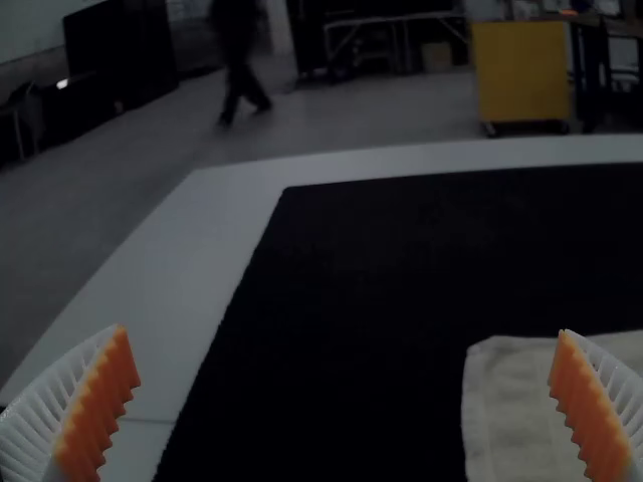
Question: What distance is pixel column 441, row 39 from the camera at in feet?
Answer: Looks like 20.4 feet.

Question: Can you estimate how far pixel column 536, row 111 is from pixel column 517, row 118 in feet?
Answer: Around 0.5 feet, point to point.

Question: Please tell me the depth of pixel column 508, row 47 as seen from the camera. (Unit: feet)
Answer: About 11.8 feet from the camera.

